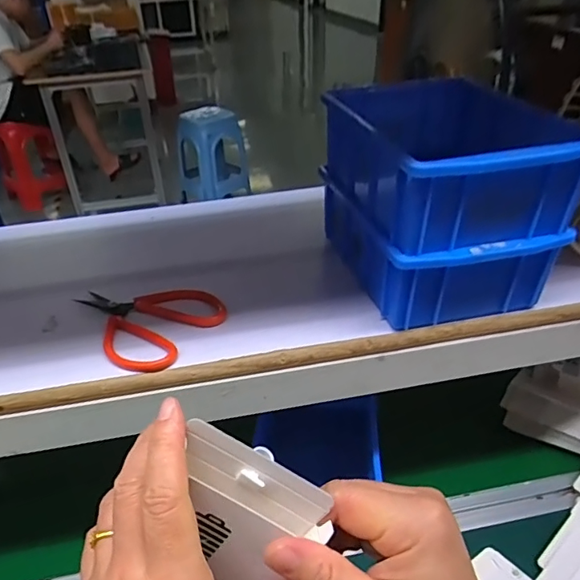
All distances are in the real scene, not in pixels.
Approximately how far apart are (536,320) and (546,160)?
5.28 inches

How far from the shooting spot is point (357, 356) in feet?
1.281

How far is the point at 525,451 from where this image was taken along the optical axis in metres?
0.587

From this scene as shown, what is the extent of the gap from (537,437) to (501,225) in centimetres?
33.2

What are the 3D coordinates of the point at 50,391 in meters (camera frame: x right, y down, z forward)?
(-0.167, 0.074, 0.345)

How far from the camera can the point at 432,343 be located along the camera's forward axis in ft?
1.329

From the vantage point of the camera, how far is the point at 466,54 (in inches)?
42.28

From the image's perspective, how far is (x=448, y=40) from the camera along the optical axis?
3.586 feet

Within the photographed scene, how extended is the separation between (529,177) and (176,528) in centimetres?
29.9

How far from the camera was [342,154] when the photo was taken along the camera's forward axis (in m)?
0.454

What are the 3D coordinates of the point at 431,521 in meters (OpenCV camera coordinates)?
(0.061, 0.101, 0.207)

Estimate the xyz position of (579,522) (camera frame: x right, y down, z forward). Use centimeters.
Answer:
(27.1, 22.1, 45.2)

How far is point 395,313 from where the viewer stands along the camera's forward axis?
39.4 centimetres

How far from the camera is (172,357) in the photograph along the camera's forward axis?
1.210 ft

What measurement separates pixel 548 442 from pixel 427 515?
1.444ft

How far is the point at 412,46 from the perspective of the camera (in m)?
1.158
